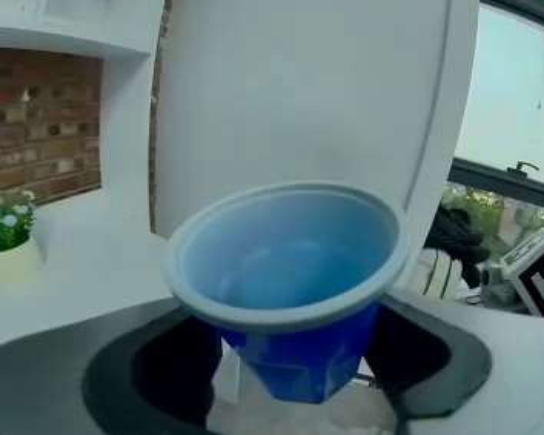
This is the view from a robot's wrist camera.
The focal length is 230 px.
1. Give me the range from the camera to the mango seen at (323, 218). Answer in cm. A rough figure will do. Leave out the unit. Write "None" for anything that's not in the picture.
None
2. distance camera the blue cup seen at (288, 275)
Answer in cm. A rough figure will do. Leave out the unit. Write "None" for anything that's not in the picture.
10
